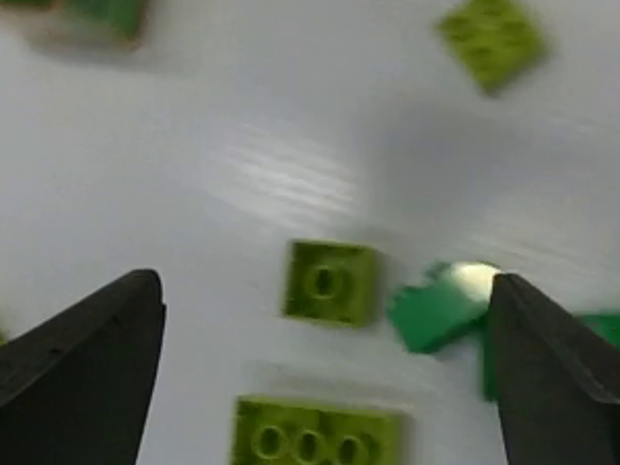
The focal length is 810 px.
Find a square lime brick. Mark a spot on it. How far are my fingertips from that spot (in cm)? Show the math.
Where the fingertips would meet: pixel (322, 293), depth ≈ 14.9 cm
Square lime brick: pixel (489, 31), depth ≈ 31.3 cm
Forward = object depth - fingertip depth = 31.3 - 14.9 = 16.4 cm
Right of the fingertips ≈ 5.8 cm
Down from the fingertips ≈ -8.0 cm
Total distance = √(forward² + right² + down²) = √(16.4² + 5.8² + (-8.0)²) = 19.1 cm
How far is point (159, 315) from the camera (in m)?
0.149
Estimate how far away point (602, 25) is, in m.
0.318
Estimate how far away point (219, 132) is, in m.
0.365
